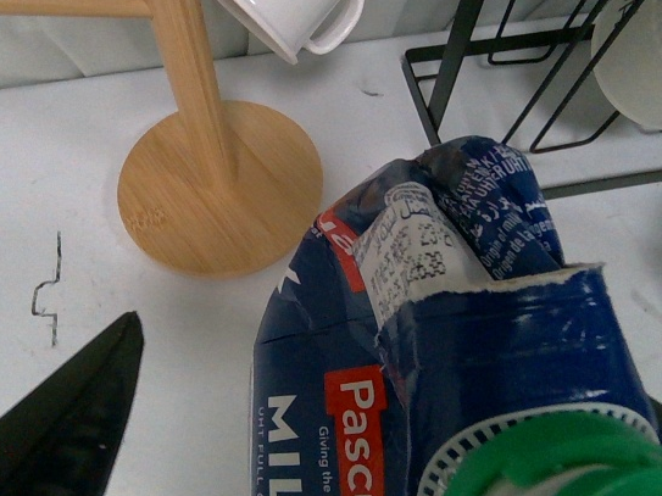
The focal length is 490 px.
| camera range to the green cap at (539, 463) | 4.8cm. |
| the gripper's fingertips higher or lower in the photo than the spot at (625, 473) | Higher. |
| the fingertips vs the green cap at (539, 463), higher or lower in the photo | Higher. |
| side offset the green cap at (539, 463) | 1.7cm right. |
